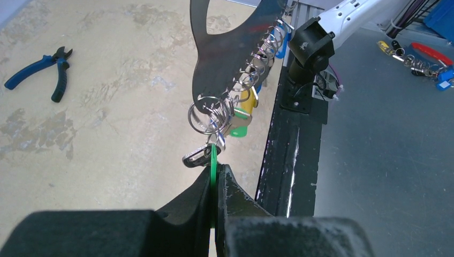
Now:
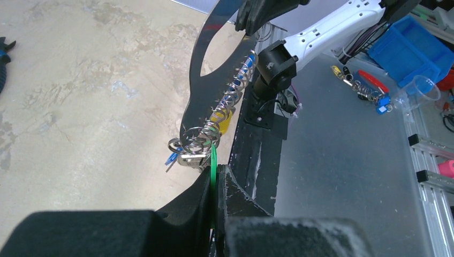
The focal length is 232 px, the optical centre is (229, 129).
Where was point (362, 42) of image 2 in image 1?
[415, 9]
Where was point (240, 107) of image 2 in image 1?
[275, 93]
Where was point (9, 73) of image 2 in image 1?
[68, 77]
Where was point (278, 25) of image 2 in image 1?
[314, 5]
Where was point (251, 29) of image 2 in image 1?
moved
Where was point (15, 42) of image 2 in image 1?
[72, 49]
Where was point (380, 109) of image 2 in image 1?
[441, 85]
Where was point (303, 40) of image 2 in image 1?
[340, 14]
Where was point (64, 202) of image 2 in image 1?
[116, 187]
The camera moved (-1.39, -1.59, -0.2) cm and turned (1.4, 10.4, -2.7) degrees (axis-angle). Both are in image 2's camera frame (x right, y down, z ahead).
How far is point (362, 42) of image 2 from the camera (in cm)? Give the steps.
Same point in image 1: (415, 9)
Lens distortion: small
Without the rotation = (415, 9) rotated by (-1.4, -10.4, 2.7) degrees = (357, 36)
Parallax in y = 36 - 42 = -6 px, too small to triangulate
Depth by eye ≈ 69.7 cm
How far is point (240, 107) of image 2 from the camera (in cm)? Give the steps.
Same point in image 1: (275, 93)
Lens distortion: small
Without the rotation = (275, 93) rotated by (-1.4, -10.4, 2.7) degrees = (234, 101)
Parallax in x = 234 - 240 = -6 px, too small to triangulate
Depth by eye ≈ 57.2 cm
